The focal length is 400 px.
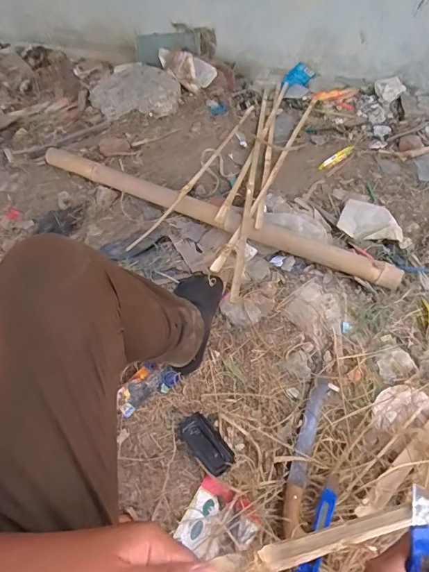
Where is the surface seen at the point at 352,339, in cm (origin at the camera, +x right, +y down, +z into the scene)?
(28.1, 11.0, 82.1)

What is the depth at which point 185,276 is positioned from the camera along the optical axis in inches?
36.50

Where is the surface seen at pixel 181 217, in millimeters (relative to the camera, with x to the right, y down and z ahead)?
(-84, -173, 1021)

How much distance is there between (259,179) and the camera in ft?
3.498

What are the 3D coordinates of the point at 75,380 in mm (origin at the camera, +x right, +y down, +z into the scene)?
(-125, 85, 363)

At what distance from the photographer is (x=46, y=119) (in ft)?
4.320

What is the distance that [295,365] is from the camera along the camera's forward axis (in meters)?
0.798

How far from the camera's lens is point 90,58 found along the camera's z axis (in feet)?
5.098

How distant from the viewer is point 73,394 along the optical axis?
1.192 ft

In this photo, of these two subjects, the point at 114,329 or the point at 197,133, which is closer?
the point at 114,329

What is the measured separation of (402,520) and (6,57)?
188.3 cm

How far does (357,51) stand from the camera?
1.242 metres

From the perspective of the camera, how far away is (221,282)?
3.007 ft

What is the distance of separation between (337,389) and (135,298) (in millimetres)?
474

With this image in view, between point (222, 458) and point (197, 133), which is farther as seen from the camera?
point (197, 133)

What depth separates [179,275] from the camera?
92.5 centimetres

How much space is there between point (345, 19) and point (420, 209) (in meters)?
0.630

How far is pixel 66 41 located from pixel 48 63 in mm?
110

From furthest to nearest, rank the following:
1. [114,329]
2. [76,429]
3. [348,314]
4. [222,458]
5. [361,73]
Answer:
1. [361,73]
2. [348,314]
3. [222,458]
4. [114,329]
5. [76,429]

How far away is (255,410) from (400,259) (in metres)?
0.478

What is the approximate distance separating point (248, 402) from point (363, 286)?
363 mm

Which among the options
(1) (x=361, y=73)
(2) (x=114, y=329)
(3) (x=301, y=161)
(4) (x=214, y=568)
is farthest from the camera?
(1) (x=361, y=73)

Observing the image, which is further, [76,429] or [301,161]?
[301,161]
